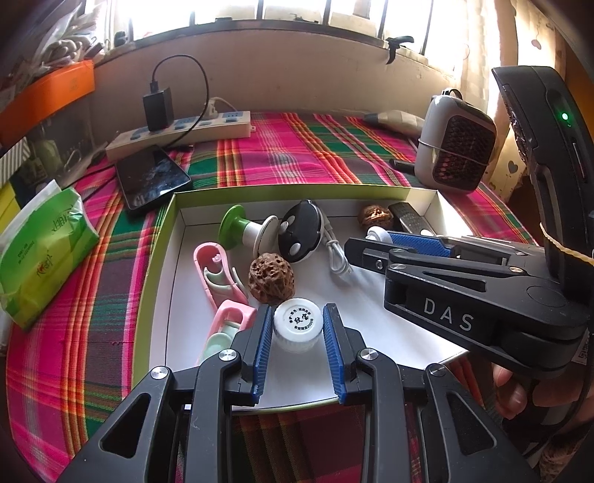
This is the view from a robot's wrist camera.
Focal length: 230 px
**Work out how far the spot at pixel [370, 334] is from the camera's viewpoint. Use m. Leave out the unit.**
0.133

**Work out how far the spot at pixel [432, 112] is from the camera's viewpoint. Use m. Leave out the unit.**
0.202

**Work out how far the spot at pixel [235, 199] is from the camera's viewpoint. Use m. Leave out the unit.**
0.168

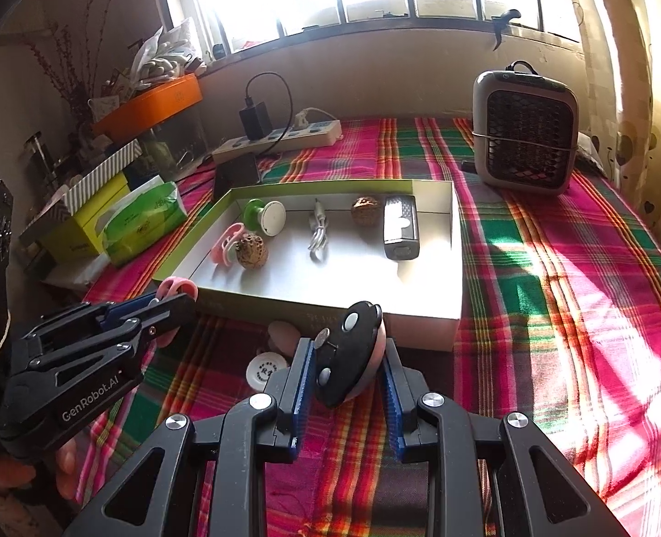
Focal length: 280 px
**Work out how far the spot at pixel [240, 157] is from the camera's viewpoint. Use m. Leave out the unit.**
0.467

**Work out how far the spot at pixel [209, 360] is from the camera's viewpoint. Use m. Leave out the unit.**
0.189

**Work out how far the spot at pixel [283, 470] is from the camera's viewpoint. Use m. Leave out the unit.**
0.126

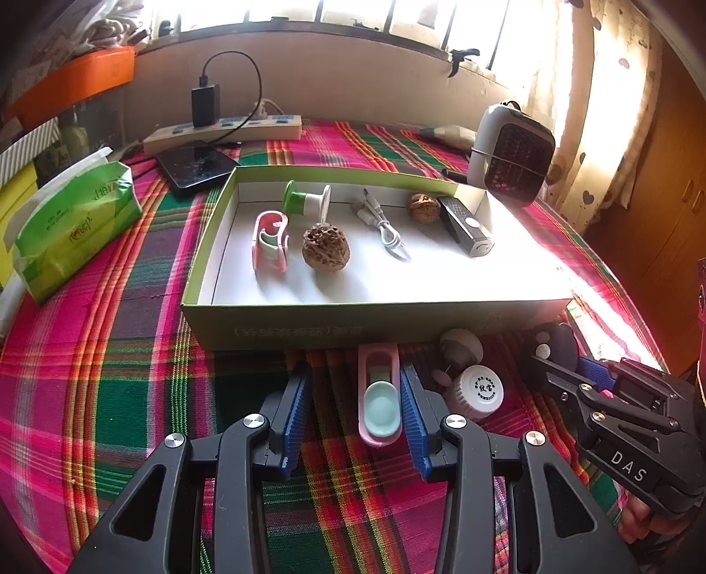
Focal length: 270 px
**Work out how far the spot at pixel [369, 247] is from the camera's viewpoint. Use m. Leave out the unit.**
0.197

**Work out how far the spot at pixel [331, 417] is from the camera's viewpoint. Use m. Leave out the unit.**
0.117

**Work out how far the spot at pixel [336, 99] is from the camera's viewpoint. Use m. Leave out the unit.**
0.442

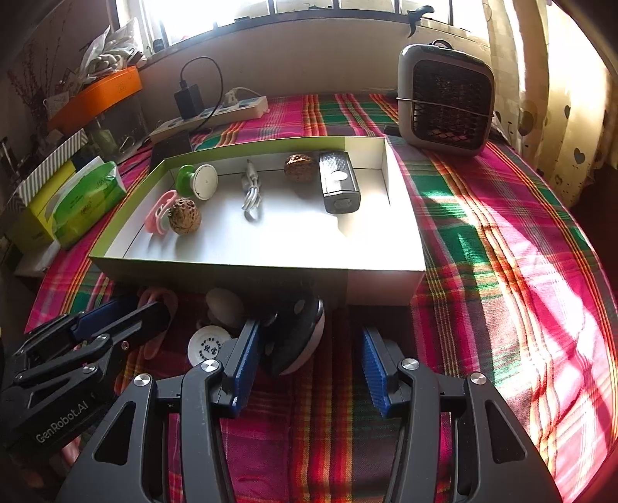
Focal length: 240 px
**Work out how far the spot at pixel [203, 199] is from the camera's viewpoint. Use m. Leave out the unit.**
0.205

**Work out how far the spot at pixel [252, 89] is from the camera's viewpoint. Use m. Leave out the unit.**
0.448

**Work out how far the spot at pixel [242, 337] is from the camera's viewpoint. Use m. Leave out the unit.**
0.094

